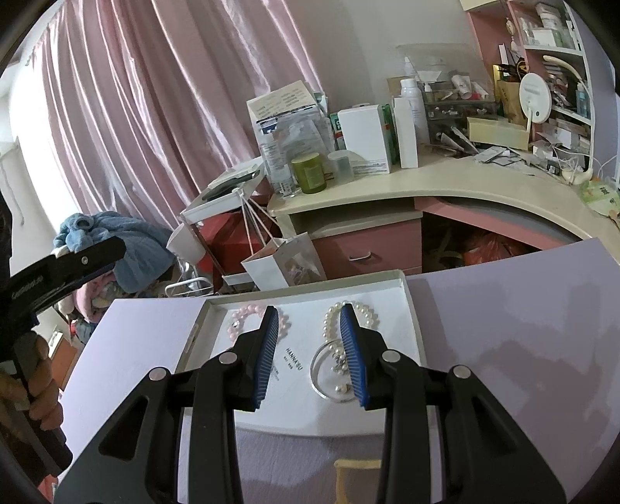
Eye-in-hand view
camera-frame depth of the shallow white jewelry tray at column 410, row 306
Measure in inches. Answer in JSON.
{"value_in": 9.7}

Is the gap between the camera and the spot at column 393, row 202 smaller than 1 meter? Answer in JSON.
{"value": true}

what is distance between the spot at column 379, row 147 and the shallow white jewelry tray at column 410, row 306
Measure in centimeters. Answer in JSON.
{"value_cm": 45.9}

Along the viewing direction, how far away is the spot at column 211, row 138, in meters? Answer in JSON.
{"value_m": 0.840}

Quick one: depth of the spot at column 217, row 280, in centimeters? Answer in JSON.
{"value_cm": 77.2}

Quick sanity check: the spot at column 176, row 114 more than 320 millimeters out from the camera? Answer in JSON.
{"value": true}

